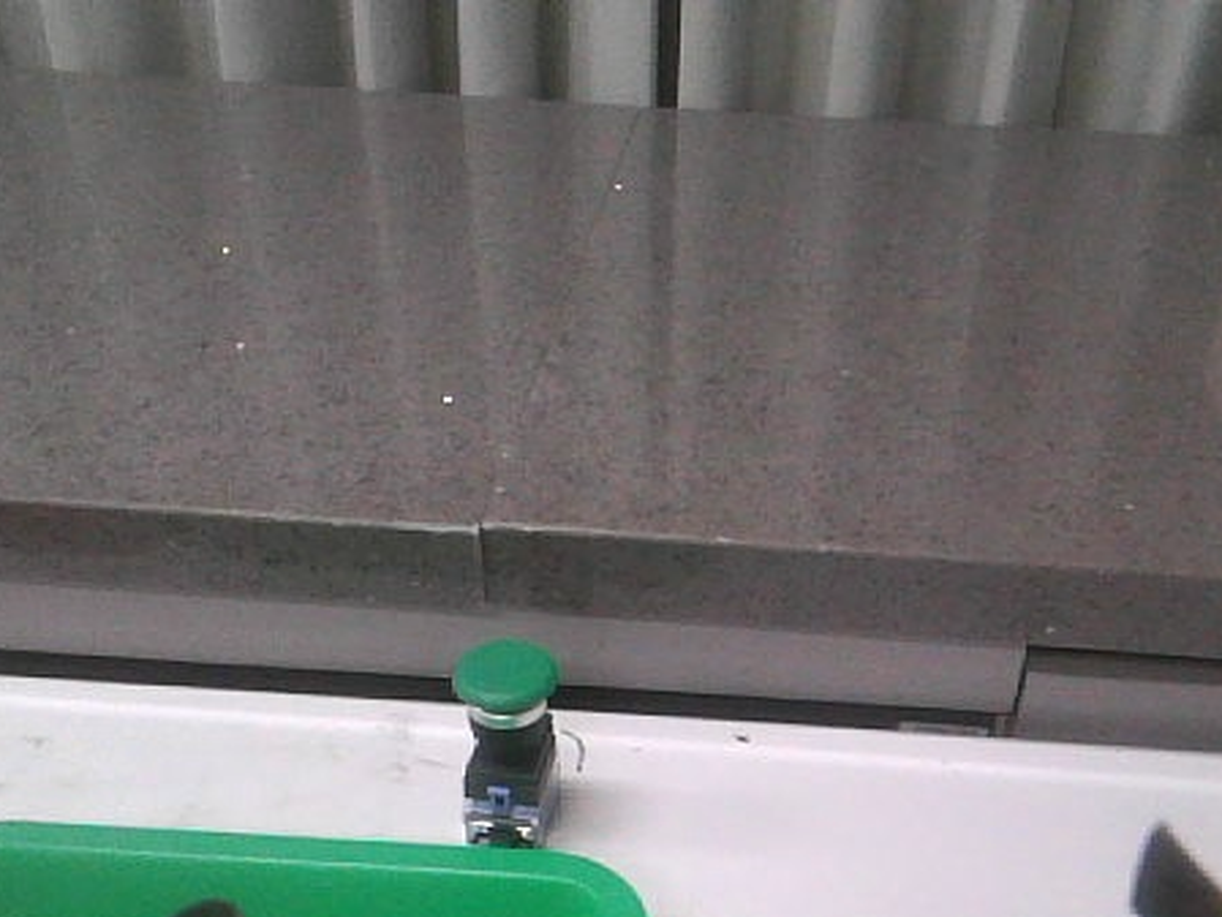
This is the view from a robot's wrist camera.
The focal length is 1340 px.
[request] Ignore everything else; how wide is the green button, in mm? A rough figure will do. Reply in plain English.
[reply] The green button: about 37 mm.
